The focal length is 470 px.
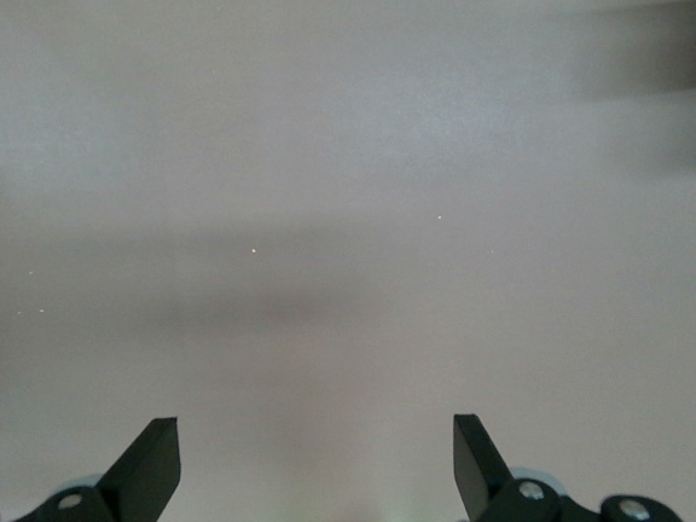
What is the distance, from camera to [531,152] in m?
0.578

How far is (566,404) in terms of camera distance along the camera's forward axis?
2.123 ft

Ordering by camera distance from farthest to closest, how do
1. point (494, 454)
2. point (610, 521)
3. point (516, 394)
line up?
1. point (516, 394)
2. point (494, 454)
3. point (610, 521)

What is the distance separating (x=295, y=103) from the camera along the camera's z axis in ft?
1.896

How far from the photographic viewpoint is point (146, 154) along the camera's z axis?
1.962ft

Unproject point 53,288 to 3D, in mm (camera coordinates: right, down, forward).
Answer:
(-407, 38, 642)

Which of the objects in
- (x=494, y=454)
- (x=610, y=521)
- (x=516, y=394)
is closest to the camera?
(x=610, y=521)

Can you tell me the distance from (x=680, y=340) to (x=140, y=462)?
2.318 ft

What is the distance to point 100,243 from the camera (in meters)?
0.626

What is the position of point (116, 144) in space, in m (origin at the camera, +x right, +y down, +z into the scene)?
(-0.298, -0.150, 0.597)

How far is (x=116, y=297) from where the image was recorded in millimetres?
642

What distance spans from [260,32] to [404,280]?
359 mm

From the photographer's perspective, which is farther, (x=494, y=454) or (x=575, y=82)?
(x=575, y=82)

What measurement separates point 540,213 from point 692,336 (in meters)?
0.269

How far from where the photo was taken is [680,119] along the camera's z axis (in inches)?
22.10

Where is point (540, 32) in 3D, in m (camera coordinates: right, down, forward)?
(0.229, -0.273, 0.548)

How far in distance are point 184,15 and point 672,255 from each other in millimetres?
683

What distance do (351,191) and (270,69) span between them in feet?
0.590

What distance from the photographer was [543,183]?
0.585 m

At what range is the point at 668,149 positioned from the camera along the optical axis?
0.570 m

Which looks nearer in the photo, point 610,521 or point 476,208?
point 610,521

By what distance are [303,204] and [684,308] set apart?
20.40 inches
